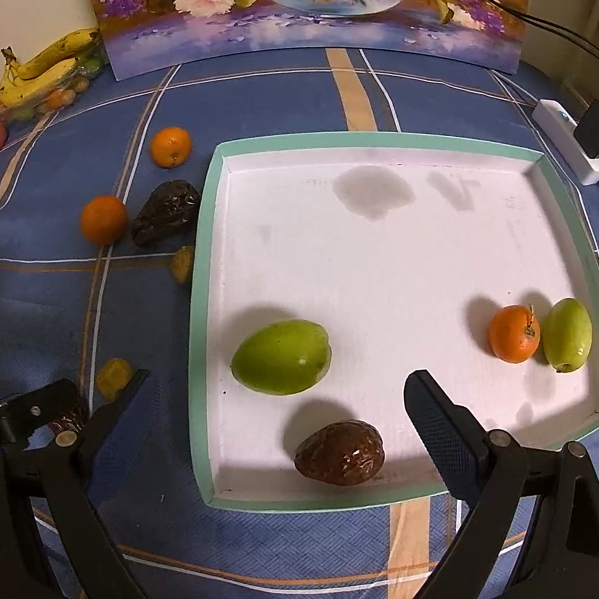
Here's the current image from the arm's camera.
Using only one horizontal arrow key, which one, left or right, walks a crosshair from the dark brown fruit at column 342, row 454 onto the orange at column 512, row 327?
Answer:
Right
After swapping the orange at column 512, row 327 with the green fruit at column 288, row 355, is the orange at column 512, row 327 on the right or left side of the green fruit at column 288, row 355, as seen by the camera?
Answer:
Left
With y measured downward from the top of the image, whose center has the higher y number, the green fruit at column 288, row 355 or the dark brown fruit at column 342, row 454?
Answer:
The dark brown fruit
